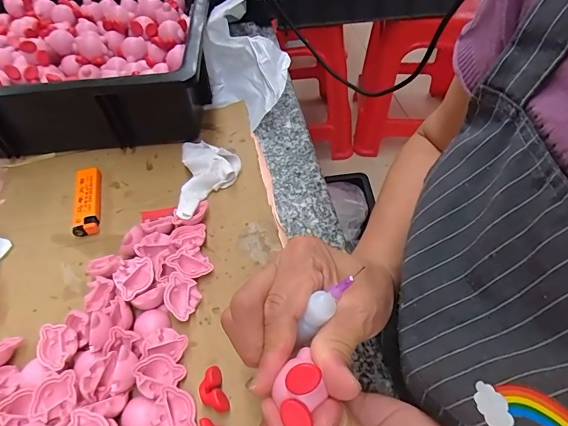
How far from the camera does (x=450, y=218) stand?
9.05 inches

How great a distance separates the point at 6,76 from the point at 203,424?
0.428 meters

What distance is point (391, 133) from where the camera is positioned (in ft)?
4.725

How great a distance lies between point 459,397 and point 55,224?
1.237ft

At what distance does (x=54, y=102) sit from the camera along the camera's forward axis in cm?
37.8

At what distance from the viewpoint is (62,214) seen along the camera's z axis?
39.5cm

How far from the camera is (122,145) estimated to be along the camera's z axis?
0.451 m

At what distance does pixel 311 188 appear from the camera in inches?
16.03

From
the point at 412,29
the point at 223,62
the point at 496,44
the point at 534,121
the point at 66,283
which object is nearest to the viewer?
the point at 534,121

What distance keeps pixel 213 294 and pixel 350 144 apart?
1.262 m

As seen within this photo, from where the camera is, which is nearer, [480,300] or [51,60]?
[480,300]

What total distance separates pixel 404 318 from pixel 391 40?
1.250m

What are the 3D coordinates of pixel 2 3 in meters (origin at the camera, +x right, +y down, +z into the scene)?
(-0.408, -0.303, 0.565)

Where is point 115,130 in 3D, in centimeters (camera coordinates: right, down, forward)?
(-18.4, -9.0, 42.7)

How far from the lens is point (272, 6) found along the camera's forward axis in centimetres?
66.0

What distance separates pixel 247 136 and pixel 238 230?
141 millimetres

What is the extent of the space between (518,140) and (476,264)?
6.8cm

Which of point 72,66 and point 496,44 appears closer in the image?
point 496,44

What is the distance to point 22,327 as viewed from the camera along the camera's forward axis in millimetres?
320

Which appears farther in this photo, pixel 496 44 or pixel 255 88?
pixel 255 88

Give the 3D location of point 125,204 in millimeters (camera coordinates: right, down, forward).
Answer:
(-163, -9, 401)

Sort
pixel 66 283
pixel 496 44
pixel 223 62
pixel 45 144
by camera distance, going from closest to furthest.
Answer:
pixel 496 44, pixel 66 283, pixel 45 144, pixel 223 62

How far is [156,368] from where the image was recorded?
0.281m
